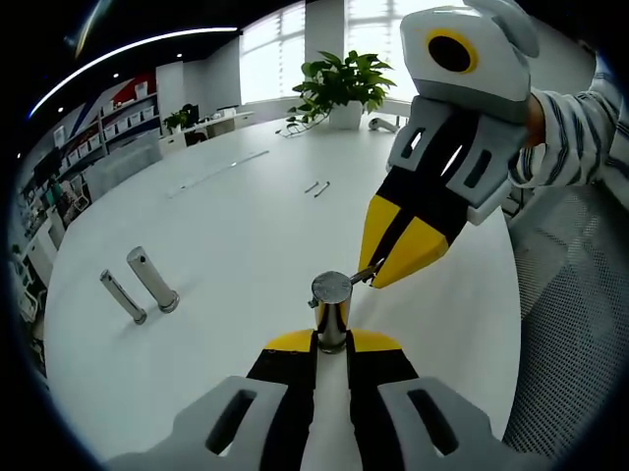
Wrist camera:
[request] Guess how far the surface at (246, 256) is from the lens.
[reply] Roughly 20.5 centimeters
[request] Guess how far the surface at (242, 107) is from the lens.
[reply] Roughly 311.3 centimeters
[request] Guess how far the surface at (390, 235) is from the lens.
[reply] Roughly 11.3 centimeters
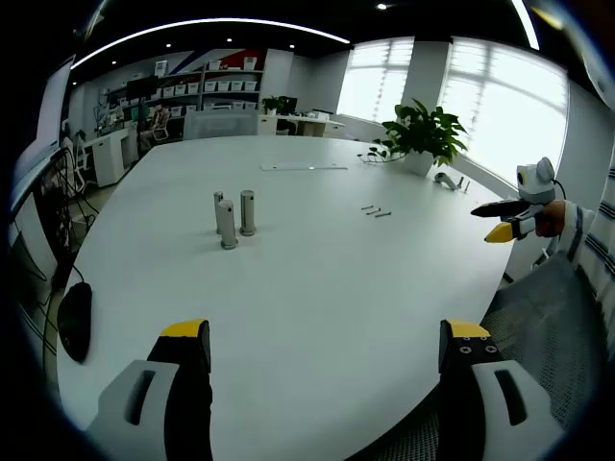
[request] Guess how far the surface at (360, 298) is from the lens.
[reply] Roughly 23.1 centimeters
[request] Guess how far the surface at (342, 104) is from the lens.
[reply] Roughly 360.4 centimeters
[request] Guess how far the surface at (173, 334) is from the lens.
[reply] Roughly 7.3 centimeters
